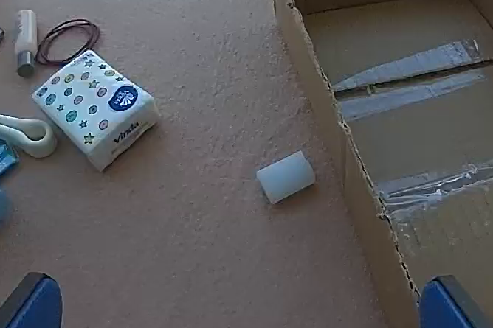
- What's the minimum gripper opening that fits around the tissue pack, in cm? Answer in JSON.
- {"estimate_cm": 5.4}
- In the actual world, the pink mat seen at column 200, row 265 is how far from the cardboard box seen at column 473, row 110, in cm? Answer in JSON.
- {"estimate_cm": 19.6}
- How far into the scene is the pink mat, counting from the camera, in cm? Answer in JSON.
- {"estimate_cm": 24.0}
